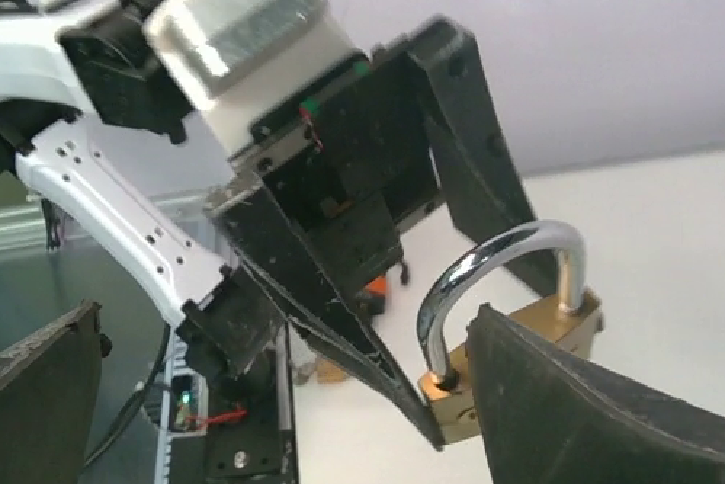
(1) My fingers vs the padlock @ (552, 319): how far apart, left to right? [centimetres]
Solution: right by 8.8
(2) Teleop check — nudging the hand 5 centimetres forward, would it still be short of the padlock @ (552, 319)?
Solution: no
